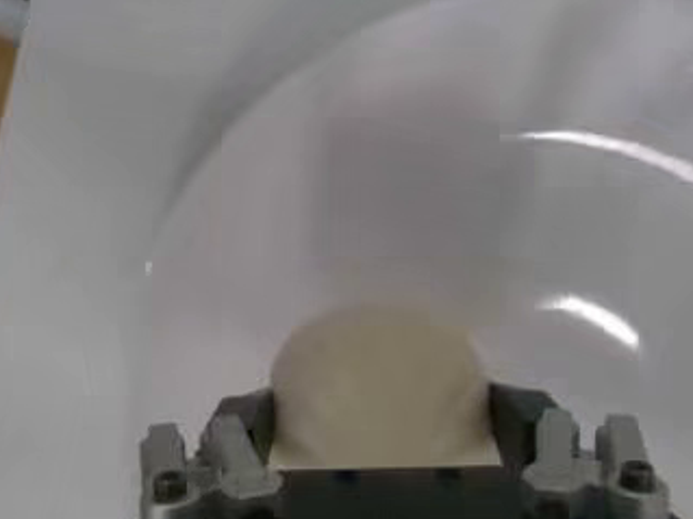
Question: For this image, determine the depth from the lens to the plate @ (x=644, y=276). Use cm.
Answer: I'd estimate 26.3 cm.

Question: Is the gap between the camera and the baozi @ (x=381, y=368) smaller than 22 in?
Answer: yes

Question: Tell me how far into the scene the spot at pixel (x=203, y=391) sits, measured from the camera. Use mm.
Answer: 281 mm, roughly.

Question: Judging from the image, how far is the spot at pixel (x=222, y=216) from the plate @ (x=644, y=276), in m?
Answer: ~0.158 m

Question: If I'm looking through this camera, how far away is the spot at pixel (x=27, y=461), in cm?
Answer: Somewhere near 30.4 cm.

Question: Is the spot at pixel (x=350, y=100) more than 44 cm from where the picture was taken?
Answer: no

